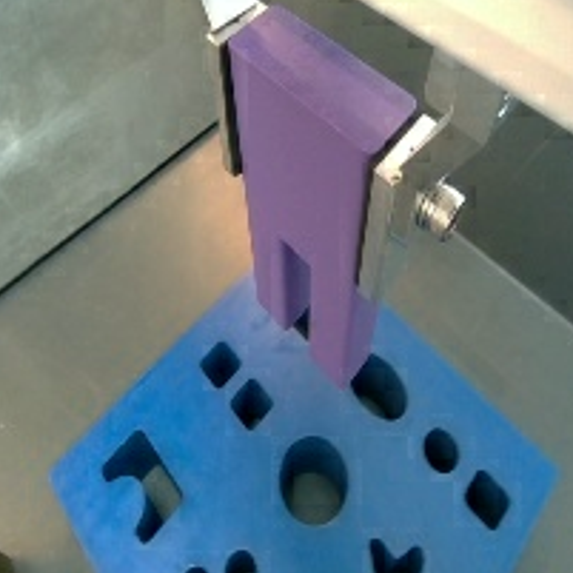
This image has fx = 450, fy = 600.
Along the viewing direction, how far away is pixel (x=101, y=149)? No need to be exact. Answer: 45 cm
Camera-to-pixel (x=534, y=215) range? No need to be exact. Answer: 37 cm
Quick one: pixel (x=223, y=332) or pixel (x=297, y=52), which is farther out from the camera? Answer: pixel (x=223, y=332)
